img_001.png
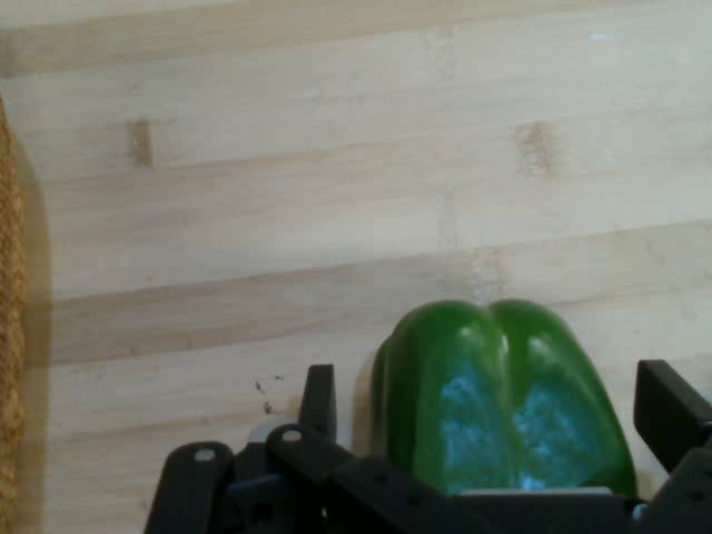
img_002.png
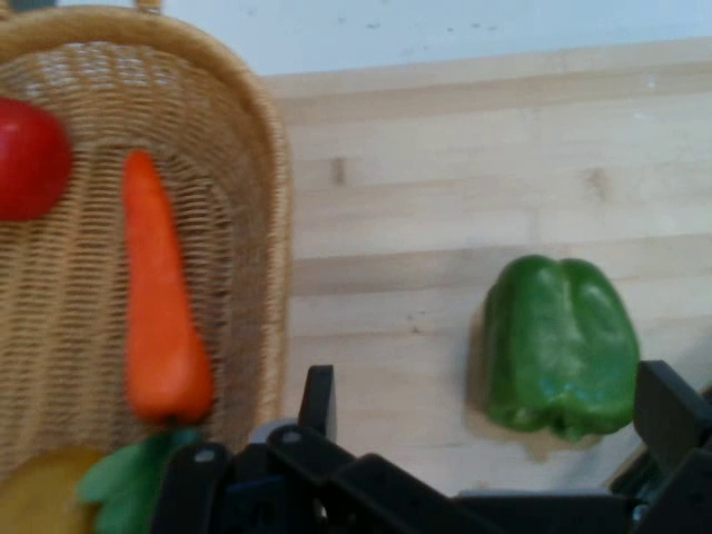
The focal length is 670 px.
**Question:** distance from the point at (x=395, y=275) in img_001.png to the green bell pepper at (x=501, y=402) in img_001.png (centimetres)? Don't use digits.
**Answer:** Eight centimetres

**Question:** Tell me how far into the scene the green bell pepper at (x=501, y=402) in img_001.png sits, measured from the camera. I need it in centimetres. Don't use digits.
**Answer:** Seventeen centimetres

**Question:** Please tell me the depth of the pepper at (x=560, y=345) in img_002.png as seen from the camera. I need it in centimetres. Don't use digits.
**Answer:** Thirty centimetres

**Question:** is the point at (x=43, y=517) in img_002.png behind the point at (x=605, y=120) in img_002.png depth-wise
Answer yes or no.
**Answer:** No

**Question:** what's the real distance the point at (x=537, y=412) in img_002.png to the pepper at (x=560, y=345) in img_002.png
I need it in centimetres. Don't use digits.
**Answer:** Three centimetres

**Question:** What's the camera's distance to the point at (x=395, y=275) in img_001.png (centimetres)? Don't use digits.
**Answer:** Twenty-five centimetres

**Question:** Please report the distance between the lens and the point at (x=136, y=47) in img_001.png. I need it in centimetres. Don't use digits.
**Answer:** Twenty-eight centimetres

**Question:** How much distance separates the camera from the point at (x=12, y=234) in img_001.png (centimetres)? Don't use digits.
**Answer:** Twenty-two centimetres

